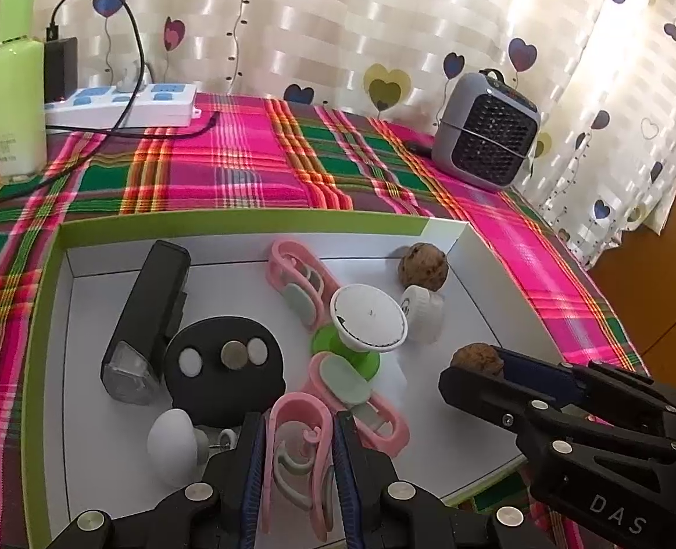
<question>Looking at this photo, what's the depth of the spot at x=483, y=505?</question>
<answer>about 12.9 centimetres</answer>
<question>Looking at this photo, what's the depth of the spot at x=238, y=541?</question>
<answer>about 5.8 centimetres</answer>
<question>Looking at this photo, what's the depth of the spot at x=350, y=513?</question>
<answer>about 6.9 centimetres</answer>
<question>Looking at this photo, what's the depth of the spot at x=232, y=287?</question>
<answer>about 17.1 centimetres</answer>
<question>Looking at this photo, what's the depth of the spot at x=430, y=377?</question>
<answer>about 17.3 centimetres</answer>
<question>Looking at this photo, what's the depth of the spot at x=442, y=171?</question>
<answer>about 40.3 centimetres</answer>
